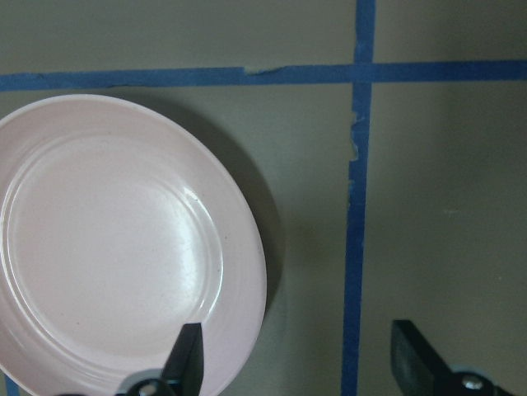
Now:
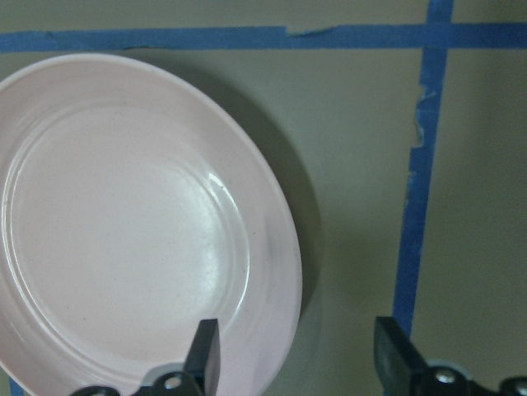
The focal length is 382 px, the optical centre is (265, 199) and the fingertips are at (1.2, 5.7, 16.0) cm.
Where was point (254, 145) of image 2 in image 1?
[221, 165]
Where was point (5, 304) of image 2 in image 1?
[4, 314]
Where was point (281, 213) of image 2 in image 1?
[246, 220]
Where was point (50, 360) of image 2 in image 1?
[47, 363]
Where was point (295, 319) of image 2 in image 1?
[262, 309]
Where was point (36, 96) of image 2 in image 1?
[32, 130]
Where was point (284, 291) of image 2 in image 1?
[253, 284]
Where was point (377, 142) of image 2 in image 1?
[322, 157]
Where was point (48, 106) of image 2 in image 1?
[41, 137]
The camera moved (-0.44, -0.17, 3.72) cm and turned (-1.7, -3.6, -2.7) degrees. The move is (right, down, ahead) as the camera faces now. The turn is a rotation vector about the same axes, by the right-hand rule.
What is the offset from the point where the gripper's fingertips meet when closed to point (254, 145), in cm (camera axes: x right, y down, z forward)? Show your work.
In image 1: (221, 165)
Lens distortion: small
Without the rotation = (221, 165) rotated by (1.7, 3.6, 2.7) degrees = (247, 152)
Parallax in x = 247 - 254 = -7 px, too small to triangulate
Depth by eye ~ 17.1 cm
Right of the camera = (x - centre x) * depth / focal length = (254 - 265) * 17.1 / 382 = -0.5 cm
Down from the camera = (y - centre y) * depth / focal length = (145 - 199) * 17.1 / 382 = -2.4 cm
From the fingertips = (right, down, depth) - fingertips = (-0.5, -2.4, 17.1) - (1.2, 5.7, 16.0) = (-1.7, -8.1, 1.1) cm
Between the fingers? no
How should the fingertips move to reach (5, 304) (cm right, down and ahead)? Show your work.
In image 1: (4, 314)
Lens distortion: small
Without the rotation = (4, 314) rotated by (1.7, 3.6, 2.7) degrees = (35, 286)
Parallax in x = 35 - 5 = 30 px
Pixels from centre = 35 - 265 = -230 px
Depth = (focal length * move right - pixels from centre * move ahead) / parallax = (382 * (-0.44) - (-230) * 3.72) / 30 = (-168.08 - (-855.6)) / 30 = 687.52 / 30 = 22.9 cm
Right of the camera = (x - centre x) * depth / focal length = (5 - 265) * 22.9 / 382 = -15.6 cm
Down from the camera = (y - centre y) * depth / focal length = (304 - 199) * 22.9 / 382 = 6.3 cm
From the fingertips = (right, down, depth) - fingertips = (-15.6, 6.3, 22.9) - (1.2, 5.7, 16.0) = (-16.8, 0.6, 6.9) cm
Between the fingers? no
